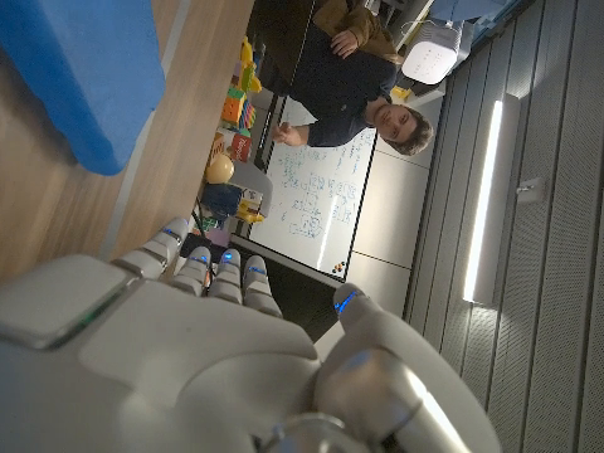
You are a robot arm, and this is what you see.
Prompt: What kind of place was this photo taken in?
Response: It was taken indoors, in a room that looks like a workspace or lab.

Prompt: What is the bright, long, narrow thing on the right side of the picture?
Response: It is a lit strip light on the ceiling.

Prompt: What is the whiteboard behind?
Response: The person in the dark top

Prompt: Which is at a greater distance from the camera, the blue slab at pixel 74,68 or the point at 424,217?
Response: point at 424,217

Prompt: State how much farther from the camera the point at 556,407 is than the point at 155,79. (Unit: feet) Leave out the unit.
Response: 3.7

